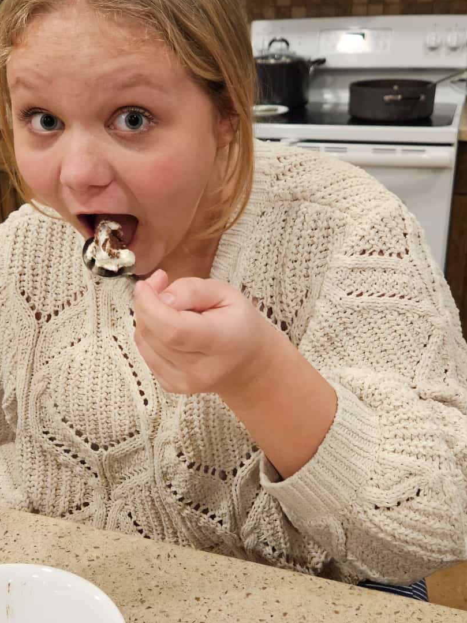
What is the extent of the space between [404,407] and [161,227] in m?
0.28

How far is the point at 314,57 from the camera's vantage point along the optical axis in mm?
2905

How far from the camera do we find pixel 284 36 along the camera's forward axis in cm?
295

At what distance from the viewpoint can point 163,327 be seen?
1.99 ft

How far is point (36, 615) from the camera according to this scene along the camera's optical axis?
0.60 metres

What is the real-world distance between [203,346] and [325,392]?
146 mm

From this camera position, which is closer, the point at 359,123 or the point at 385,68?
the point at 359,123

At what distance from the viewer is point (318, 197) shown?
3.11ft

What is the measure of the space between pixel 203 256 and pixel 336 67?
2107 mm

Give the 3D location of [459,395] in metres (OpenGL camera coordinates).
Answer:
(0.22, -0.08, -0.82)

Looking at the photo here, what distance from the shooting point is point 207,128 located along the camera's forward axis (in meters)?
0.76

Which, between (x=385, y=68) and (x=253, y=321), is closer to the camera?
(x=253, y=321)

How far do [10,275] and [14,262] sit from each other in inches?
0.7

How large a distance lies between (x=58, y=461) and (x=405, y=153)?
1.59 meters

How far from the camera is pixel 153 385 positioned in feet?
3.05

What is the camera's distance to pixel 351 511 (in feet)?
2.37

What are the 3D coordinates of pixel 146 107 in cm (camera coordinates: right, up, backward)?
(-8, 18, -69)

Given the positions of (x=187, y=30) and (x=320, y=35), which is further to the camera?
(x=320, y=35)

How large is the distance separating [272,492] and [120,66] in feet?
1.30

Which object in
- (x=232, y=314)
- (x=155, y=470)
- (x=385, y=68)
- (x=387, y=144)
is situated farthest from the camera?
(x=385, y=68)

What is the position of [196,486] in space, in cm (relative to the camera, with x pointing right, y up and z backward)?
(-4, -21, -94)

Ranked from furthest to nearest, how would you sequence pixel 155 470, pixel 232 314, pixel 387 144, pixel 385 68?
pixel 385 68
pixel 387 144
pixel 155 470
pixel 232 314

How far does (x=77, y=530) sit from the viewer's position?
773mm
